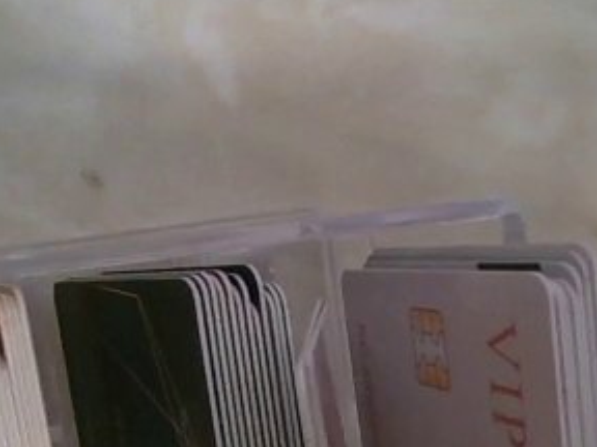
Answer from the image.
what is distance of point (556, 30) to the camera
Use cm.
Roughly 16.7 cm.
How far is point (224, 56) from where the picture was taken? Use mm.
Roughly 166 mm.
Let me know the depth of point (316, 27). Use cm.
Roughly 16.7 cm.
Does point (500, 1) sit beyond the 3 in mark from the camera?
Yes.
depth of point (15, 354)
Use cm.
Roughly 11.1 cm.
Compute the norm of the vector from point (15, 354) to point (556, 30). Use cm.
Roughly 12.1 cm.
